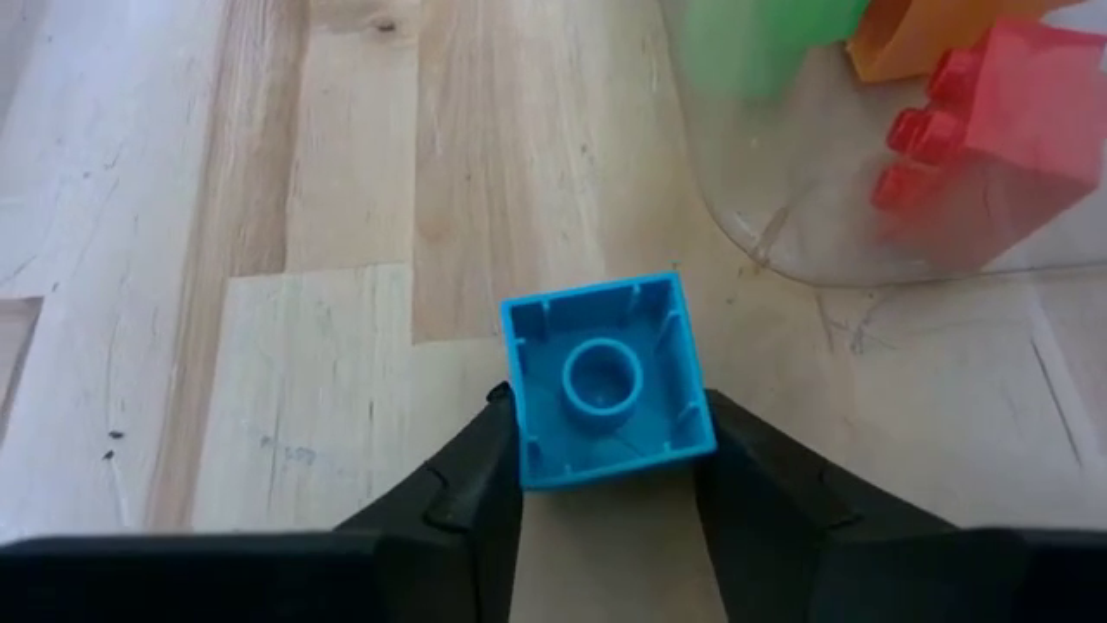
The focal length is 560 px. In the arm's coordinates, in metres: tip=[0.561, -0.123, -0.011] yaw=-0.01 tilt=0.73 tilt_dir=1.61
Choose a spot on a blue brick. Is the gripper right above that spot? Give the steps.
Blue brick: at (604, 381)
Going straight down, the gripper lands at: (610, 414)
Gap right in the picture ~ -0.001 m
Gap up in the picture ~ 0.003 m
Picture right, in the arm's axes = (cos(yaw), sin(yaw)) = (cos(-0.01), sin(-0.01)) = (1.000, -0.010)
Picture up, in the arm's axes = (-sin(yaw), cos(yaw)) = (0.010, 1.000)
Move = gap right * picture right + gap up * picture up = -0.001 * (1.000, -0.010) + 0.003 * (0.010, 1.000) = (-0.001, 0.003) m
Target = tip + move = (0.561, -0.123) + (-0.001, 0.003) = (0.560, -0.120) m
Length of the move = sqrt((-0.001)**2 + 0.003**2) = 0.003 m
Lined up (within 0.02 m)? 0.003 < 0.02, so yes
